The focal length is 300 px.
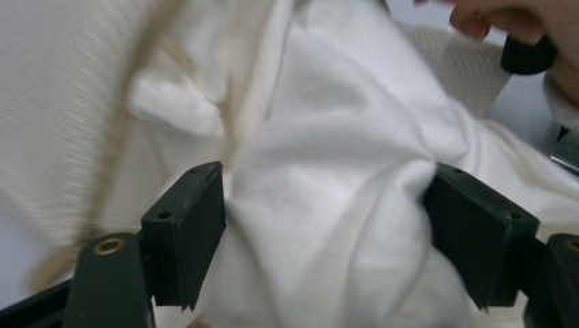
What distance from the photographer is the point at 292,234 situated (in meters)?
0.084

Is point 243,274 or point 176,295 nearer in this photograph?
point 176,295

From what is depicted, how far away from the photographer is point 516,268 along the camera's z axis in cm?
6.7

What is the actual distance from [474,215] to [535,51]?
0.124 m

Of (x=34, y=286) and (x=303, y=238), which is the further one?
(x=34, y=286)

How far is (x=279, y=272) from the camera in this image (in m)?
0.081

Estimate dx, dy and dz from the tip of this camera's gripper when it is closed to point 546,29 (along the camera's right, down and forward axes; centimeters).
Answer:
(10.3, -6.6, 1.7)

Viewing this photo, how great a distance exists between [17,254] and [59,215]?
0.024 meters

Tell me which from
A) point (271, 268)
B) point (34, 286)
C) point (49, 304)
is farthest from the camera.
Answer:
point (34, 286)

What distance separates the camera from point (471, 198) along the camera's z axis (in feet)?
0.244

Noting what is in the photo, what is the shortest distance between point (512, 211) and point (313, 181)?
5.0 cm

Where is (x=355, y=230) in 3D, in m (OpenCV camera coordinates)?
(0.019, 0.019, 0.083)

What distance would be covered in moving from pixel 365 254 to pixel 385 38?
0.256ft

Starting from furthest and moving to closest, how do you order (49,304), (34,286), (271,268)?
(34,286) > (271,268) > (49,304)

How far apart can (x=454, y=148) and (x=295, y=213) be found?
6.1cm

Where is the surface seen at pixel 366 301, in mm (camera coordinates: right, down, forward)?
(20, 36, 77)

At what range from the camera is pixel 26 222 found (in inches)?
6.09

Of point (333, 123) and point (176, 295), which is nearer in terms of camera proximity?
point (176, 295)

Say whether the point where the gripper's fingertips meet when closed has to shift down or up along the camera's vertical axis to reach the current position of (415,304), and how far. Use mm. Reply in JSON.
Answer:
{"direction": "down", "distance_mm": 32}

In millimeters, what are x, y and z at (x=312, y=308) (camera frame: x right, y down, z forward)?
(6, 39, 79)

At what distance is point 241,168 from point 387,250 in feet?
0.168

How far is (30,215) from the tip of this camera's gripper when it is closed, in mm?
156

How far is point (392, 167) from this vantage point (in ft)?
0.289

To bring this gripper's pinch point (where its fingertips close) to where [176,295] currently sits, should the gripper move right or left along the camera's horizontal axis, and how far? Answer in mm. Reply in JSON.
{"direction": "left", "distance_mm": 36}

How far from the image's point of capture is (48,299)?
0.061m

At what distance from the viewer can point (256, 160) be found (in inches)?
3.75

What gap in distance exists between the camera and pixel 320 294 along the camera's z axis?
7.9 cm
